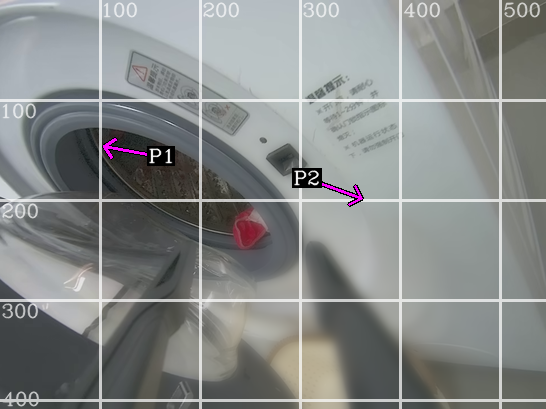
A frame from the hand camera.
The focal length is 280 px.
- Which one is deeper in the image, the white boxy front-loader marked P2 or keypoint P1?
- Keypoint P1.
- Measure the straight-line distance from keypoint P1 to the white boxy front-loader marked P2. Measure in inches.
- About 15.8 inches.
